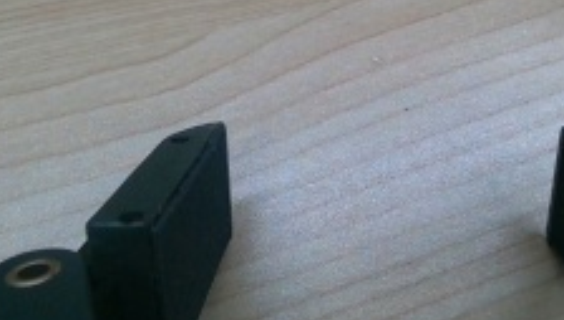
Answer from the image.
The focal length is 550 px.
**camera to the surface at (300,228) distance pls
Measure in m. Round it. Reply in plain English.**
Looks like 0.11 m.

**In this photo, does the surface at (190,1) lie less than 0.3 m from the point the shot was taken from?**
Yes.

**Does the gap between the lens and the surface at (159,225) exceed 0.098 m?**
No.

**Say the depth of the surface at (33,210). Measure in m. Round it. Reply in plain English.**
Its depth is about 0.12 m.

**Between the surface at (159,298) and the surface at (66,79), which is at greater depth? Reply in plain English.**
The surface at (66,79) sits farther back.

